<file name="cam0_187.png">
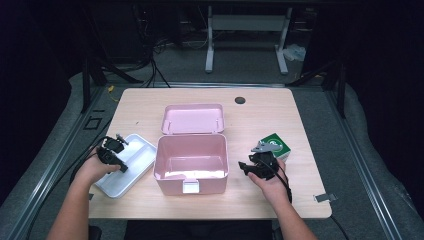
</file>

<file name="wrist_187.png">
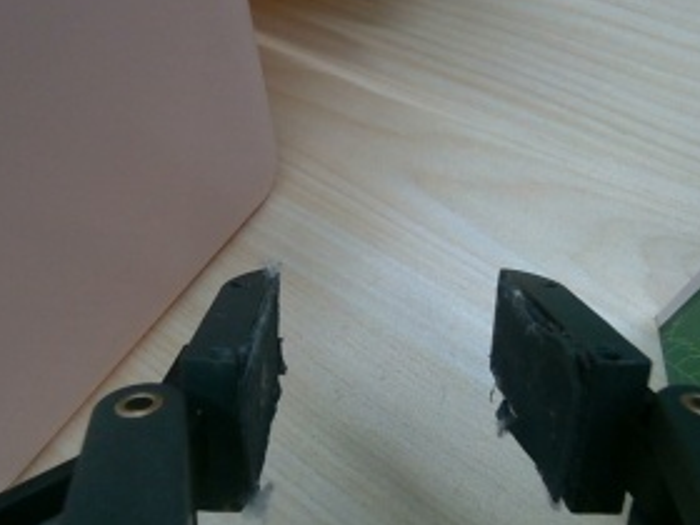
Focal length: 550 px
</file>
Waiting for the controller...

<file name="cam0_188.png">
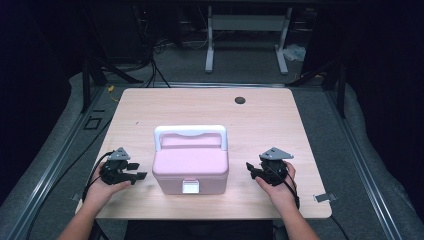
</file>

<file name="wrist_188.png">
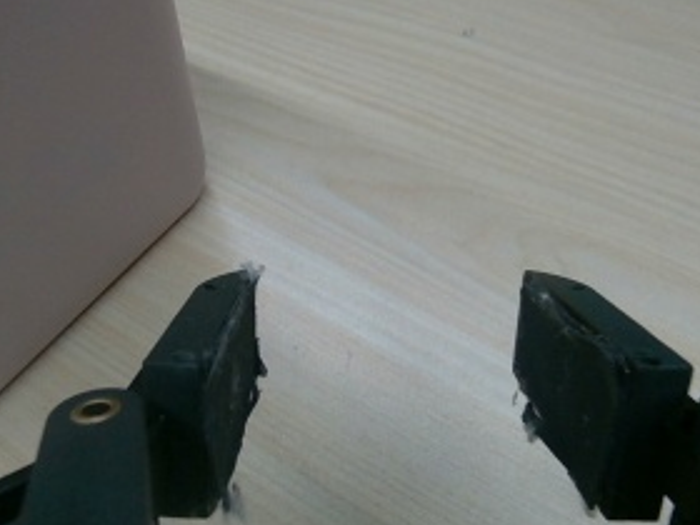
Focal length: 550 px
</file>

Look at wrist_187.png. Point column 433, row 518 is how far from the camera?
5.3 inches.

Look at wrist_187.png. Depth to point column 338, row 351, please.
6.2 inches.

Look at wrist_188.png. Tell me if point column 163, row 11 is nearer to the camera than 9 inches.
Yes.

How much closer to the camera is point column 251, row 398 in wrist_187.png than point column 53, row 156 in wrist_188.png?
2.5 inches.

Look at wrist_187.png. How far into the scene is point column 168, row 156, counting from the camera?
5.2 inches.

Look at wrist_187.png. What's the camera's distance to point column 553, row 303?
3.4 inches.

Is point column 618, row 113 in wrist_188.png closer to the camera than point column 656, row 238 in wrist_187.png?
No.

